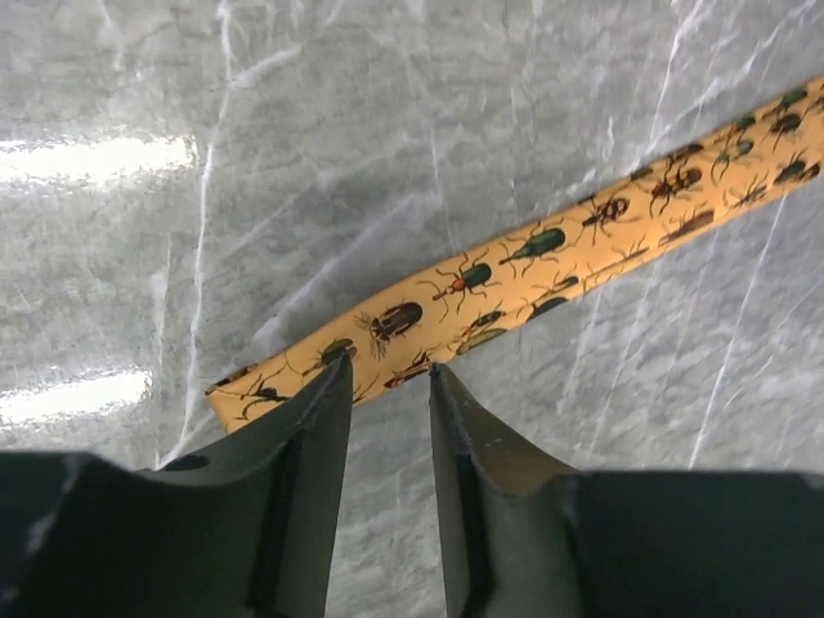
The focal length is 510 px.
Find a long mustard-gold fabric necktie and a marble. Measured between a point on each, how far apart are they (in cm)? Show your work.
Long mustard-gold fabric necktie: pixel (482, 292), depth ≈ 21.4 cm
Marble: pixel (224, 170), depth ≈ 18.1 cm
Gap across the image ≈ 10.6 cm
Depth gap = 21.4 - 18.1 = 3.3 cm
Straight-line distance = √(gap across the image² + depth gap²) = √(10.6² + 3.3²) = 11.1 cm
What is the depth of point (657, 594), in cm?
2.9
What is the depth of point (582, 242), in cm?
22.7
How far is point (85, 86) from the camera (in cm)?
16.2
